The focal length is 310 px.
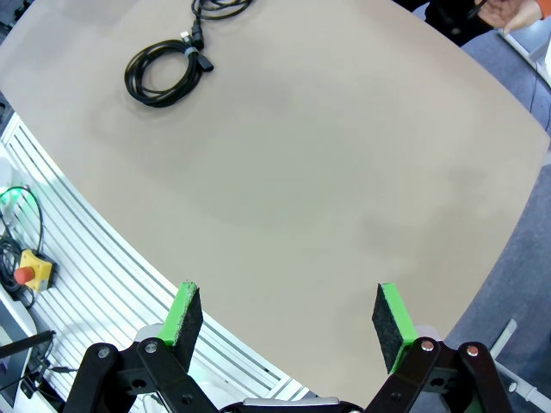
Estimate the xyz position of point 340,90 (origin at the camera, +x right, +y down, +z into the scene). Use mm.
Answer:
(94, -180, 433)

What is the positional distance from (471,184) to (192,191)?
41.8cm

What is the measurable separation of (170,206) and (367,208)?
0.282 metres

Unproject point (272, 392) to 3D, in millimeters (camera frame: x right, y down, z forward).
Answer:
(-9, 360, 556)

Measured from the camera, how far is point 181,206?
0.439 metres

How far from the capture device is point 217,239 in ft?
1.420

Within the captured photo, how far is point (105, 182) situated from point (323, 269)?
363 millimetres

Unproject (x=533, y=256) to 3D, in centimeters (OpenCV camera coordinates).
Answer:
(130.5, 22.5, 119.9)

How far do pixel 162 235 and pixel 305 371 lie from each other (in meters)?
0.288

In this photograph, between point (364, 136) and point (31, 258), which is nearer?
point (364, 136)

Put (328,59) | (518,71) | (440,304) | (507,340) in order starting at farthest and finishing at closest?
(518,71) → (507,340) → (328,59) → (440,304)

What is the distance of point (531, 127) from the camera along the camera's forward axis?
40.6 centimetres

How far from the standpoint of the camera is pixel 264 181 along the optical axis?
1.421ft

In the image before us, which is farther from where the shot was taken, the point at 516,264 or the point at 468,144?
the point at 516,264

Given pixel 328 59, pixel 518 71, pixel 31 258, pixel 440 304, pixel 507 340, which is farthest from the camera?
pixel 518 71

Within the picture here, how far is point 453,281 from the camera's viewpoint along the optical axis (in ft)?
1.328

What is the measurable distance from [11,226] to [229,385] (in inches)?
27.49

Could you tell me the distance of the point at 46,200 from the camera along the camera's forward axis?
61.8cm

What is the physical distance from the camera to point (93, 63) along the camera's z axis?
0.471 meters

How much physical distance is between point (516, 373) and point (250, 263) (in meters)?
1.718

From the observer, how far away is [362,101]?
1.411 feet

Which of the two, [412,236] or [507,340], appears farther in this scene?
[507,340]

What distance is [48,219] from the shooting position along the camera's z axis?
61.6cm
